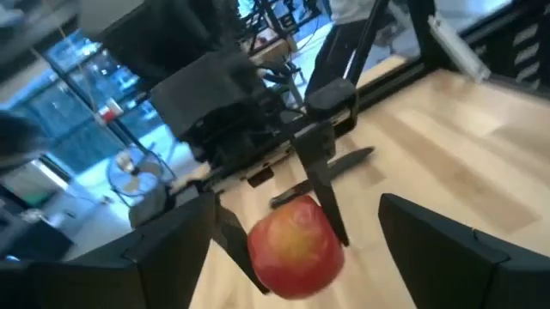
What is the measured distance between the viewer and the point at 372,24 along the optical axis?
1.671 ft

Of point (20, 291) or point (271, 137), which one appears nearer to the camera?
point (20, 291)

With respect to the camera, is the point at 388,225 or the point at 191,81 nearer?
the point at 388,225

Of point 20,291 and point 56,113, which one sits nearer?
point 20,291

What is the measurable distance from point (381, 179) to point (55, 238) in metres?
4.129

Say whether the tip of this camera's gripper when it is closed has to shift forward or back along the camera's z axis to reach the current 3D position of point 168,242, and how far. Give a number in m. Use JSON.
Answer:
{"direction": "back", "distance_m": 0.042}

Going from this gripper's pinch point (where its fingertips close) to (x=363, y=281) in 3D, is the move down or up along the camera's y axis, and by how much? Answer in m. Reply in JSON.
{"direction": "down", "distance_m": 0.123}

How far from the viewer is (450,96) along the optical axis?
489mm

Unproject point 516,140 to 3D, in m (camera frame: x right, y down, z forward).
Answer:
(0.308, -0.022, 0.354)

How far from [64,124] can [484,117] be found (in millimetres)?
5174

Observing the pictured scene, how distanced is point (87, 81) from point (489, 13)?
470.4cm

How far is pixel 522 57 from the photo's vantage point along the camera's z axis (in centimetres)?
57.5

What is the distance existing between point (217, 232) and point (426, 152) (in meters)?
0.356

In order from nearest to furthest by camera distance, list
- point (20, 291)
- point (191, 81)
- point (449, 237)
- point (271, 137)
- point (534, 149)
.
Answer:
1. point (20, 291)
2. point (449, 237)
3. point (191, 81)
4. point (271, 137)
5. point (534, 149)

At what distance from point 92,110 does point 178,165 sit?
185.3cm

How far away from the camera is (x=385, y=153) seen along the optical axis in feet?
1.521

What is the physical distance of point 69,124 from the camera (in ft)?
13.701

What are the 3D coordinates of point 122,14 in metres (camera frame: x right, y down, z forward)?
(-0.091, -0.085, 0.163)

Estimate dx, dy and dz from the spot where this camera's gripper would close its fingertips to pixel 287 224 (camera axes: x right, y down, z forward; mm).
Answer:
(-4, 21, 59)

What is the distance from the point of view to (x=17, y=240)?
2956 millimetres

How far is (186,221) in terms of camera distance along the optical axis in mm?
79

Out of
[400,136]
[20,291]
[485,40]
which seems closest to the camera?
[20,291]

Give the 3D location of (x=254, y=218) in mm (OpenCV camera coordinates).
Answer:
(-40, 111, 508)

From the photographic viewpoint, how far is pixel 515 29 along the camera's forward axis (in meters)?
0.550

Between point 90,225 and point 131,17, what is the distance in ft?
14.198

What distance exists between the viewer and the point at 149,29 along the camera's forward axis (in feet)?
0.558

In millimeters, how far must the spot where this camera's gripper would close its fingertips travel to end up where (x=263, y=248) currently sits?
66
